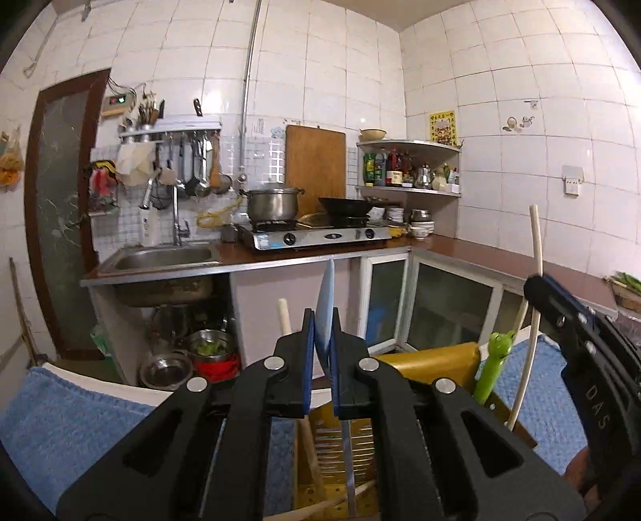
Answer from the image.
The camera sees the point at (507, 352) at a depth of 4.7 in.
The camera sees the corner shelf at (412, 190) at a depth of 58.4 in.
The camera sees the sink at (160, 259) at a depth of 36.2 in.
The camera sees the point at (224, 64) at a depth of 43.2 in.
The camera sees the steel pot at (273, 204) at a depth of 42.2 in.
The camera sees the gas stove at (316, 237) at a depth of 42.4 in.
